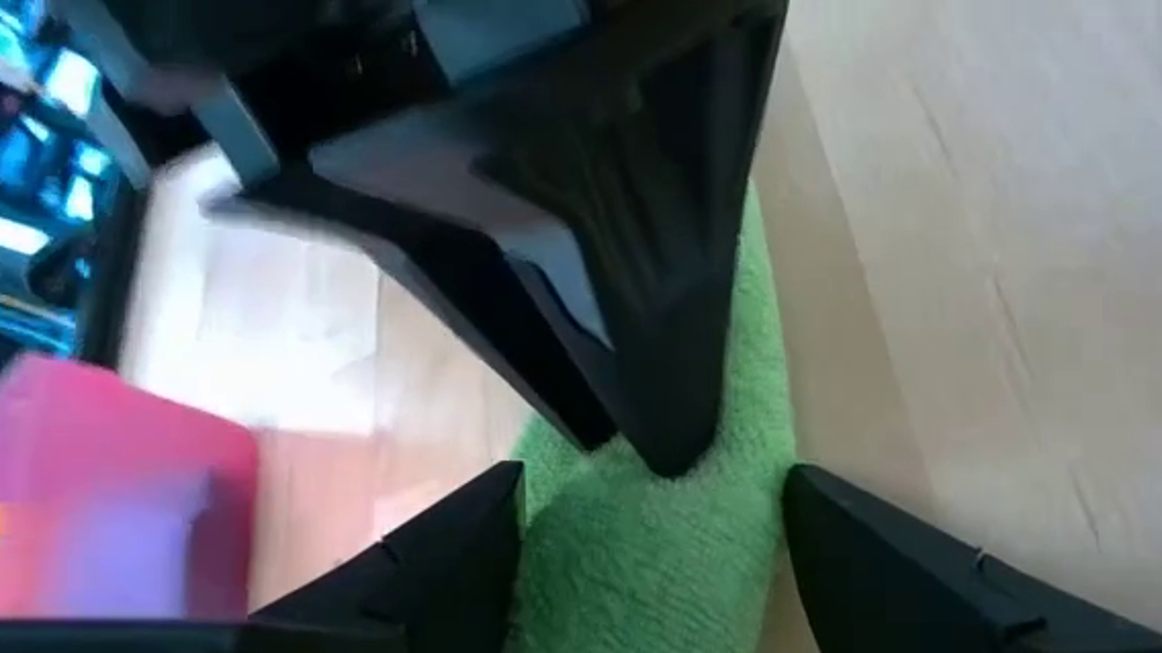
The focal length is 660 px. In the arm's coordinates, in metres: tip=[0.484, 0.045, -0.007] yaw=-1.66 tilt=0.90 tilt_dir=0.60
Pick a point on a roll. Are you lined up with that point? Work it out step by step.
Roll: pixel (651, 613)
Spot straight below the gripper: (658, 490)
Offset right in the picture ≈ 0.006 m
Offset up in the picture ≈ -0.019 m
Picture right, in the arm's axes = (cos(yaw), sin(yaw)) = (cos(-1.66), sin(-1.66)) = (-0.089, -0.996)
Picture up, in the arm's axes = (-sin(yaw), cos(yaw)) = (0.996, -0.089)
Move = offset right · picture right + offset up · picture up = 0.006 · (-0.089, -0.996) + (-0.019) · (0.996, -0.089) = (-0.019, -0.004) m
Goal = tip + move = (0.484, 0.045) + (-0.019, -0.004) = (0.465, 0.041) m
Length of the move = √((-0.019)² + (-0.004)²) = 0.019 m
Lined up (within 0.02 m)? 0.019 < 0.02, so yes
